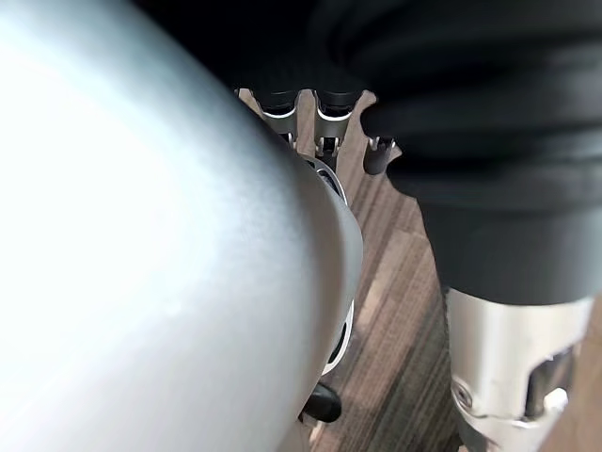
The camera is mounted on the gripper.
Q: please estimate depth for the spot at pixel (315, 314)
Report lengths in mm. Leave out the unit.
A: 73
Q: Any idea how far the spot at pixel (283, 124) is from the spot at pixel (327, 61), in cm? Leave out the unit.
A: 8
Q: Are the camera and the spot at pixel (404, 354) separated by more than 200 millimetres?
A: Yes
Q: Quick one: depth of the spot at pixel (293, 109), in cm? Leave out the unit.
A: 14
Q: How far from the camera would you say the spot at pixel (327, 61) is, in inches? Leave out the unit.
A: 3
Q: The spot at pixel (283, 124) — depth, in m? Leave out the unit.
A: 0.15
